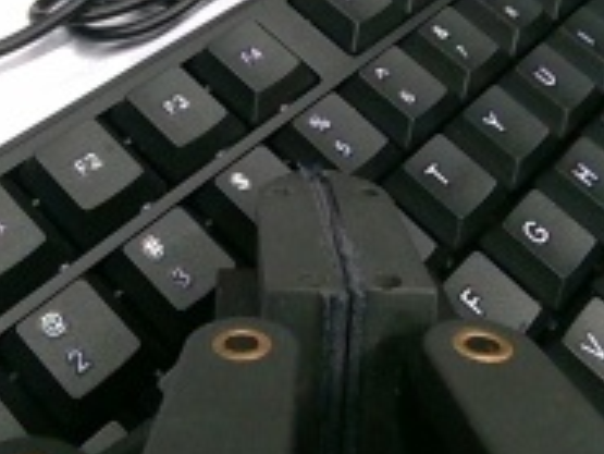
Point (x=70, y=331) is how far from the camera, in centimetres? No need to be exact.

Approx. 10 cm

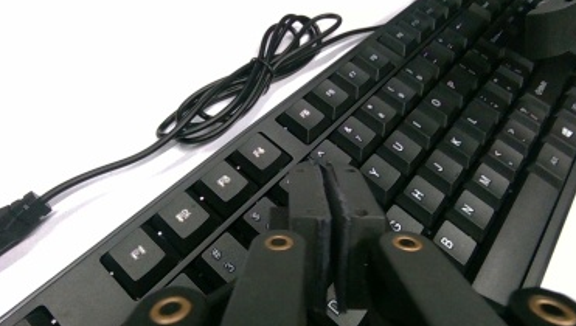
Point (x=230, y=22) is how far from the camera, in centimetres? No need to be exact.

Approx. 22 cm

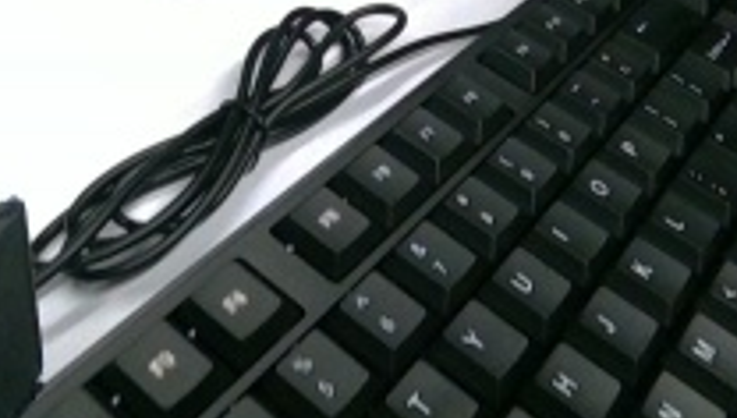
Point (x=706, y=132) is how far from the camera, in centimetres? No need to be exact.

Approx. 22 cm

